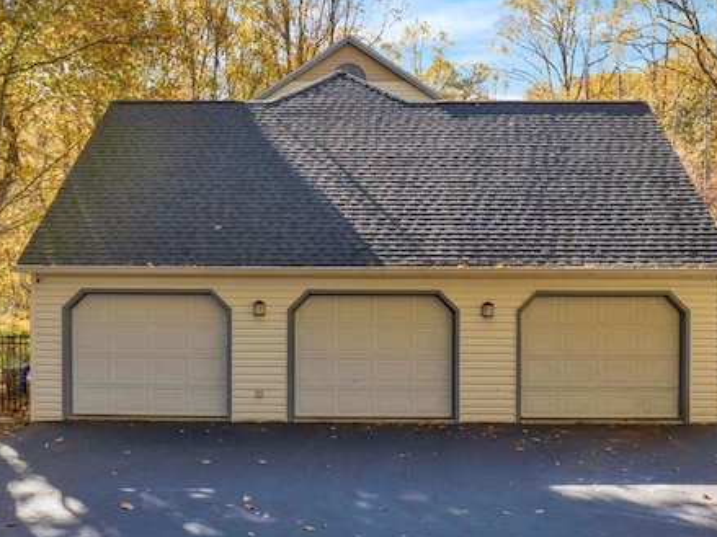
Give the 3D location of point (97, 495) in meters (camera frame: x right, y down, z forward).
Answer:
(-2.87, 2.49, 6.78)

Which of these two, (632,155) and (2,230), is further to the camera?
(2,230)

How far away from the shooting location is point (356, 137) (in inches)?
465

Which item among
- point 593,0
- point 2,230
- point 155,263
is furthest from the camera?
point 593,0

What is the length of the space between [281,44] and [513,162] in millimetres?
14592

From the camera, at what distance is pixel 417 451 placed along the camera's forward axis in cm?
838

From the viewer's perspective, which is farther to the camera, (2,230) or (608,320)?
(2,230)

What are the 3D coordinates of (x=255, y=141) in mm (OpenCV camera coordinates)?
(-1991, -2473, 11779)

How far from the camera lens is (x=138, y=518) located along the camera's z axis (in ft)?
20.2

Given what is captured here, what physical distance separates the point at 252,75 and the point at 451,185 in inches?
548

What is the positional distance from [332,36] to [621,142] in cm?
1485

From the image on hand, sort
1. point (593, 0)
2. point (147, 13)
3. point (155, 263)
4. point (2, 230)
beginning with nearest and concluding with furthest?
point (155, 263), point (147, 13), point (2, 230), point (593, 0)

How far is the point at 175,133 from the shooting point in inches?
472

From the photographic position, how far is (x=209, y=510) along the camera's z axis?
6.37m

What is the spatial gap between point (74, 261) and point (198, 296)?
1981 mm

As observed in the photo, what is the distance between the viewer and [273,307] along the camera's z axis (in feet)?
31.8

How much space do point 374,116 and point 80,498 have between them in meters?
8.59

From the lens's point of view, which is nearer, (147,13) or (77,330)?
(77,330)

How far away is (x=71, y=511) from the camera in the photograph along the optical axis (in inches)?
249

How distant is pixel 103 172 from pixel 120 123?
4.96 feet

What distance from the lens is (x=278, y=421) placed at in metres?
9.69

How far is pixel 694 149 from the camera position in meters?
26.3

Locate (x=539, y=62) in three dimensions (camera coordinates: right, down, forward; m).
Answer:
(7.81, -8.87, 25.95)
